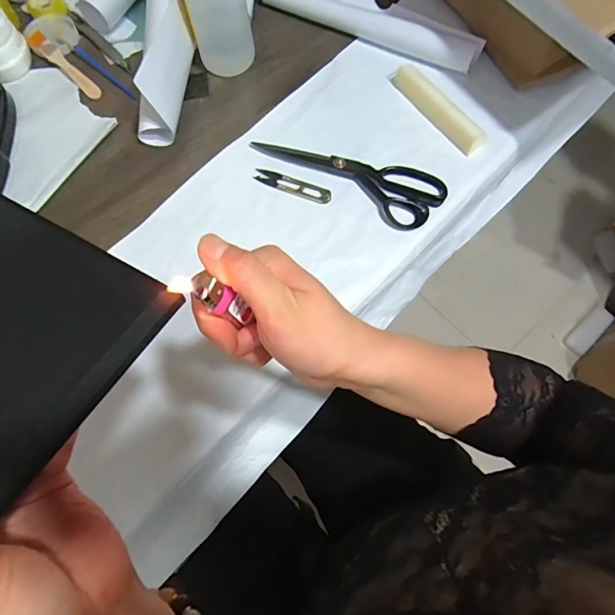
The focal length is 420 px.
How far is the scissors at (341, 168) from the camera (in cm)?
53.0
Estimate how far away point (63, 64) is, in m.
0.582
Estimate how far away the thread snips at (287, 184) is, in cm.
52.8
